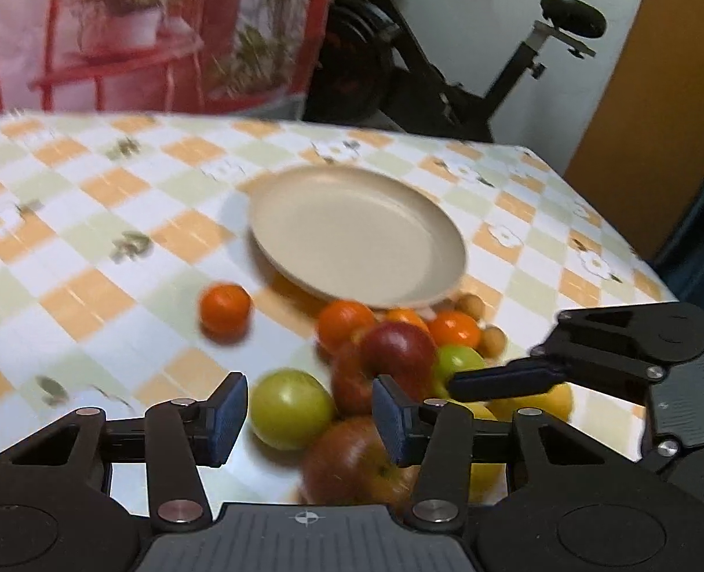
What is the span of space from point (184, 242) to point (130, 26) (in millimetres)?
689

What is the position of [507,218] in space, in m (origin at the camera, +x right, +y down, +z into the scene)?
(0.195, -0.083, 0.511)

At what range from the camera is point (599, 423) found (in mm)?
312

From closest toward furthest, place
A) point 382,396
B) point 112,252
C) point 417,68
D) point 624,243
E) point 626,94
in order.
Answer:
1. point 382,396
2. point 112,252
3. point 624,243
4. point 626,94
5. point 417,68

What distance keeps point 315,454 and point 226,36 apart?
1.088 metres

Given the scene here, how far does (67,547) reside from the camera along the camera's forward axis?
43mm

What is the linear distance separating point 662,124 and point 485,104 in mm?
593

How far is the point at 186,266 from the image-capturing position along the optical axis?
322 mm

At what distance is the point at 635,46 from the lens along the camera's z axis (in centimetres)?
68.1

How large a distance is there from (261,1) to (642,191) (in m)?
1.077

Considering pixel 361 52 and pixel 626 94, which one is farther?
pixel 361 52

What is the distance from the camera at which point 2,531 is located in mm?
41

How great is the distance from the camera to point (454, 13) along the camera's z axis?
1.334m

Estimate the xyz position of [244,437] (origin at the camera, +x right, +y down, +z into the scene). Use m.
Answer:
(-0.061, 0.089, 0.238)

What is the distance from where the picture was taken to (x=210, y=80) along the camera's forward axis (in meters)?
0.997

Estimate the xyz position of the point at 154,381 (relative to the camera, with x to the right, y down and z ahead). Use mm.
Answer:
(-122, 60, 246)

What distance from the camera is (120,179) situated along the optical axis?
37.7cm

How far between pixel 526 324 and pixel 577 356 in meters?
0.207

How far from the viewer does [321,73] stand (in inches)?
55.75

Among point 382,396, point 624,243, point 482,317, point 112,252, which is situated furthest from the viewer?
point 624,243

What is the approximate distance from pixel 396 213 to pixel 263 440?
28.1 cm
